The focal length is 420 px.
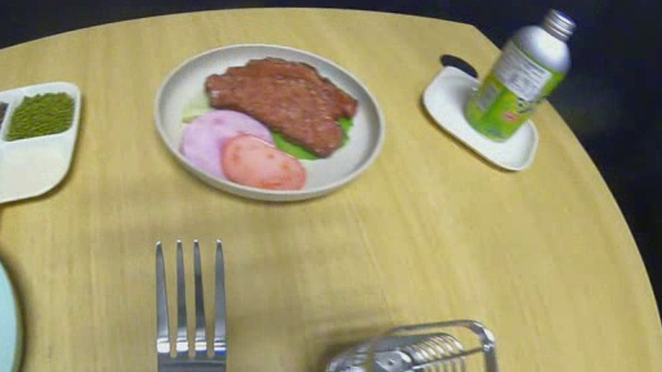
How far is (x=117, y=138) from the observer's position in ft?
1.18

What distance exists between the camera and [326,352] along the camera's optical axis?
0.922 feet

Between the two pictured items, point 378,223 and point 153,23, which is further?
point 153,23

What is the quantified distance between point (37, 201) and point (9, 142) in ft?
0.28

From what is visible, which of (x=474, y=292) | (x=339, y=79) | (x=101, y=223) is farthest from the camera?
(x=339, y=79)

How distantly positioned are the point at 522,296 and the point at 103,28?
23.66 inches

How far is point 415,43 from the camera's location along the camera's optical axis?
57.4 cm

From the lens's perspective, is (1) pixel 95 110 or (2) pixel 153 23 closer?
(1) pixel 95 110

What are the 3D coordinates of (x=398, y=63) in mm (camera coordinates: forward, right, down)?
(524, 96, -182)

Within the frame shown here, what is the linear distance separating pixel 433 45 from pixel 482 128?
0.650 ft

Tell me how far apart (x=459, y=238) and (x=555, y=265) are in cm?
12.5

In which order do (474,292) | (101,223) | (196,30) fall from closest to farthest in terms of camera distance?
1. (101,223)
2. (474,292)
3. (196,30)

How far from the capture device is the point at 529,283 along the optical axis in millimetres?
367

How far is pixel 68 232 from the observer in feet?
0.95

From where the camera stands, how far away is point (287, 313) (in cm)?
29.2

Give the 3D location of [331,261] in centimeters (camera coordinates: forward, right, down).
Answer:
(32.7, 0.1, 6.7)

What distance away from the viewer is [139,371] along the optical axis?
23.9 cm

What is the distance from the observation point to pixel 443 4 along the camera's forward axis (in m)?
0.71

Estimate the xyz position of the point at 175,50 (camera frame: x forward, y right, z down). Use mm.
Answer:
(461, -167, -193)

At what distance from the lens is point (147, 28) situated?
48.7cm

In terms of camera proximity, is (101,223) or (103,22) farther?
(103,22)

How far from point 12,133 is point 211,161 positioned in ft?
0.68

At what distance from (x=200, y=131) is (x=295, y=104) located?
0.296ft
